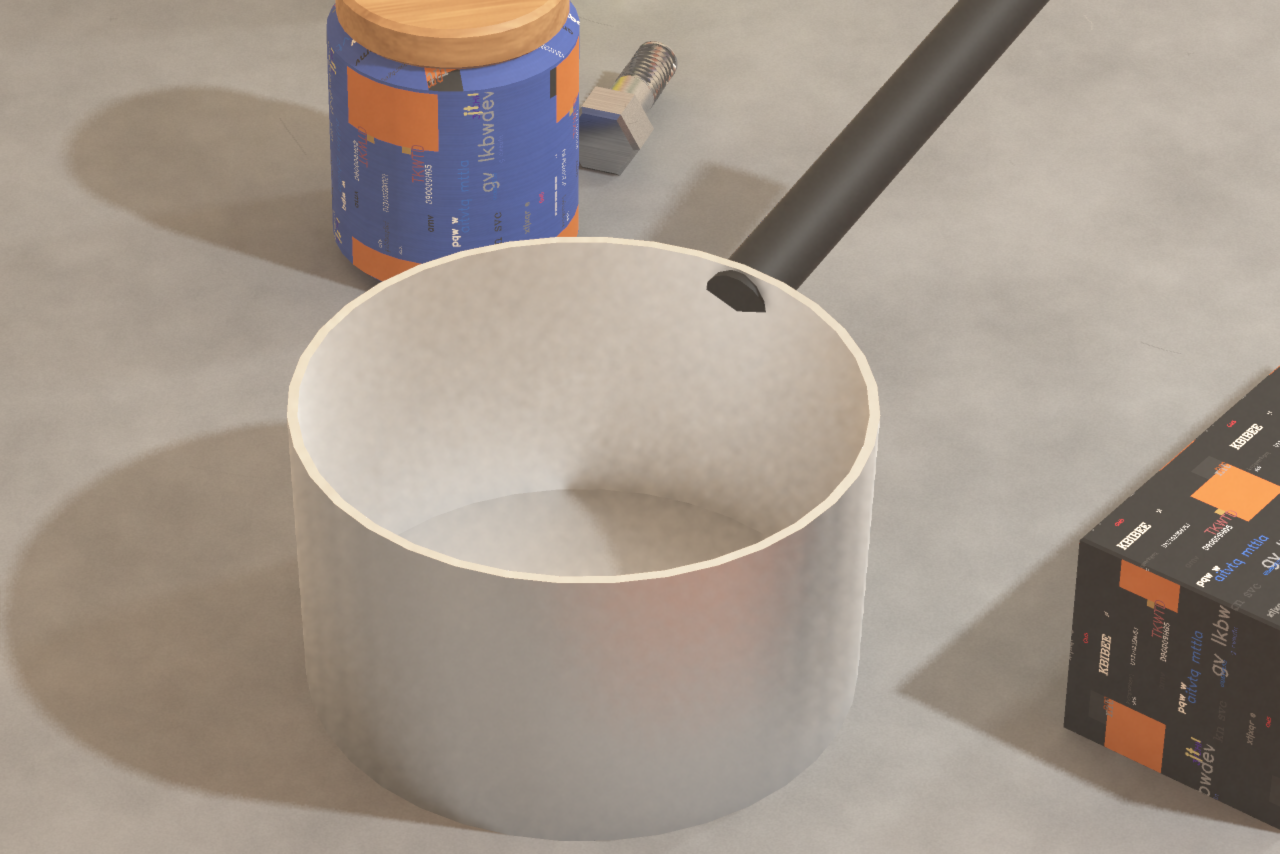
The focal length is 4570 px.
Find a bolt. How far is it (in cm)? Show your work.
Location: (624, 110)
Edge pixels: (596, 86), (652, 127)
Size in the image = √((652 - 596)² + (127 - 86)²) = 69 px
Physical size ≈ 2.4 cm
Distance from the camera = focal length × physical size / size in the image = 4570 × 2.4 / 69 = 159.0 cm
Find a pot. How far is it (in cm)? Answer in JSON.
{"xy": [606, 473], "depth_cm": 142.4}
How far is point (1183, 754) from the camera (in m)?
1.315
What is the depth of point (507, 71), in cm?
146.9
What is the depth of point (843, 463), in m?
1.354
